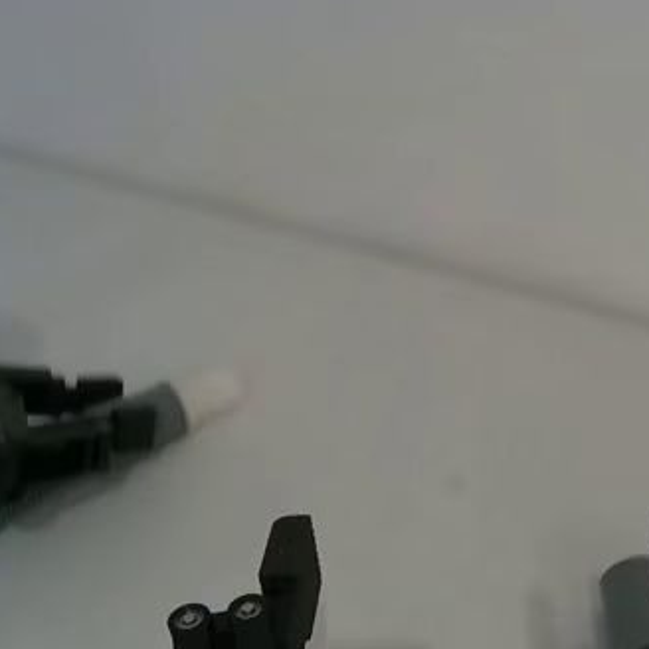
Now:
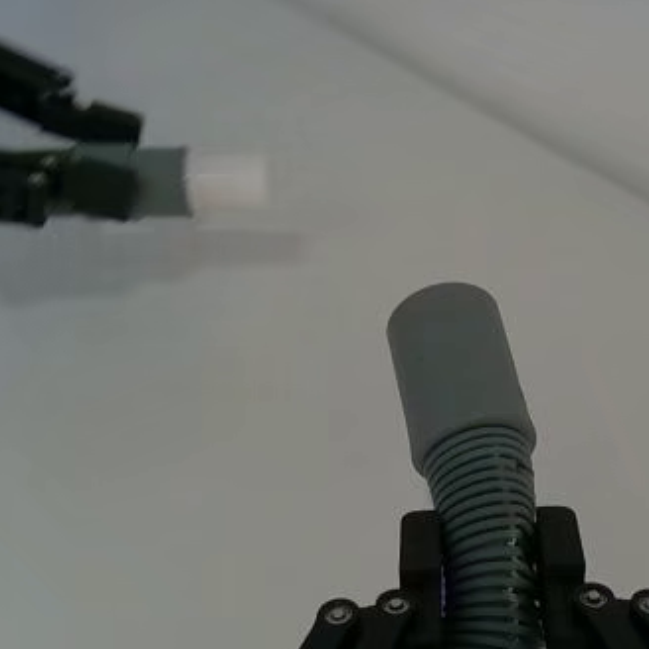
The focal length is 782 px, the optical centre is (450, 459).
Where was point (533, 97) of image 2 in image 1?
[484, 236]
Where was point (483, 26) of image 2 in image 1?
[434, 182]
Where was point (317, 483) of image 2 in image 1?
[380, 591]
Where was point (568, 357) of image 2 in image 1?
[568, 448]
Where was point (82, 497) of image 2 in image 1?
[156, 639]
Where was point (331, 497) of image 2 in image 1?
[396, 601]
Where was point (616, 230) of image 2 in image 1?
[577, 338]
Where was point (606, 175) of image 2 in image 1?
[555, 293]
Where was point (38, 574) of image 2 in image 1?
out of view
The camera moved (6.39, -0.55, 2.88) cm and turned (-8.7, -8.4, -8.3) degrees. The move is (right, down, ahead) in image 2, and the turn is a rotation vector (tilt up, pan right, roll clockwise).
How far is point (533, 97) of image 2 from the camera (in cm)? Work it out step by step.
In image 1: (484, 236)
Lens distortion: small
With the camera's turn undone = (484, 236) rotated by (8.7, 8.4, 8.3) degrees = (649, 111)
Shift in x = 649 − 533 = 116 px
Pixels from centre = 649 − 450 = 199 px
Depth = (focal length × move right − pixels from centre × move ahead) ÷ shift = (782 × 6.39 − 199 × 2.88) ÷ 116 = (4996.98 − 573.12) ÷ 116 = 4423.86 ÷ 116 = 38.1 cm
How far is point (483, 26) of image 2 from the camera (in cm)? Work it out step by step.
In image 1: (434, 182)
Lens distortion: small
With the camera's turn undone = (434, 182) rotated by (8.7, 8.4, 8.3) degrees = (605, 45)
Shift in x = 605 − 483 = 122 px
Pixels from centre = 605 − 450 = 155 px
Depth = (focal length × move right − pixels from centre × move ahead) ÷ shift = (782 × 6.39 − 155 × 2.88) ÷ 122 = (4996.98 − 446.4) ÷ 122 = 4550.58 ÷ 122 = 37.3 cm
